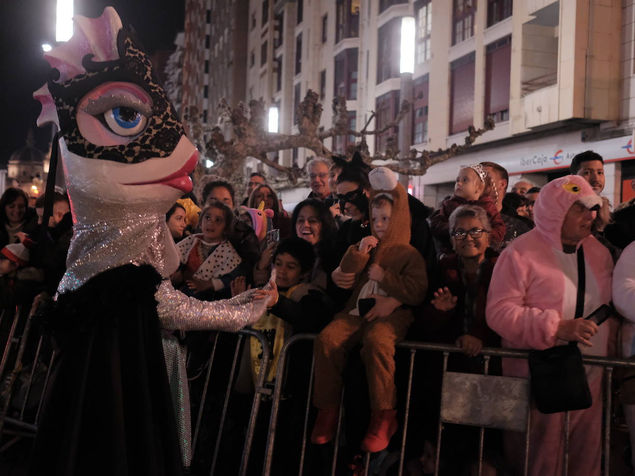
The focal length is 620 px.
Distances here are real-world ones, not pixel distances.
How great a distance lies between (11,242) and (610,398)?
19.9ft

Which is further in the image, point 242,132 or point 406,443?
point 242,132

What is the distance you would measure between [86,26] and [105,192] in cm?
76

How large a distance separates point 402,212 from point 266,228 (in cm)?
214

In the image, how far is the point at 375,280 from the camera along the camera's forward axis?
3697 mm

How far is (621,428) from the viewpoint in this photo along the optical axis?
3.61 metres

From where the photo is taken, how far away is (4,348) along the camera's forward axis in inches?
213

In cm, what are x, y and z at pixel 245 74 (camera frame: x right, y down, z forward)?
(-483, -1103, 4161)

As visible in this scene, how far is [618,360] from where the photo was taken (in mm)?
3088

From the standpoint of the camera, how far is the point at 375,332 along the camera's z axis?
139 inches

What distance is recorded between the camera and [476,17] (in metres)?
16.9

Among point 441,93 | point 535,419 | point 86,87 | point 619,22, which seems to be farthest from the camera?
point 441,93

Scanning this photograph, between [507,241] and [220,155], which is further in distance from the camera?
[220,155]

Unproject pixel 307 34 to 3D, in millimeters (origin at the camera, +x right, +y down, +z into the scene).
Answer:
(-502, -9851, 29873)

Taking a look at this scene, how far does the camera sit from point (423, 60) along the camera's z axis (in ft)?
65.9

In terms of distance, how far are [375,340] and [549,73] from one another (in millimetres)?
13594

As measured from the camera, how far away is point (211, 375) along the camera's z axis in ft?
14.7

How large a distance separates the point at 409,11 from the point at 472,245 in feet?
57.4

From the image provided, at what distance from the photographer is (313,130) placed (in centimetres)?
1484

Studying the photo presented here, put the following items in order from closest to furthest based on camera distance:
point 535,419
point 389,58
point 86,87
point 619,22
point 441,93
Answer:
point 86,87
point 535,419
point 619,22
point 441,93
point 389,58

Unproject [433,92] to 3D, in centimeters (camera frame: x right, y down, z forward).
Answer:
(354, -444, 1892)

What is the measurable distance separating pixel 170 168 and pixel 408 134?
16188mm

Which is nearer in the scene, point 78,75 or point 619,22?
point 78,75
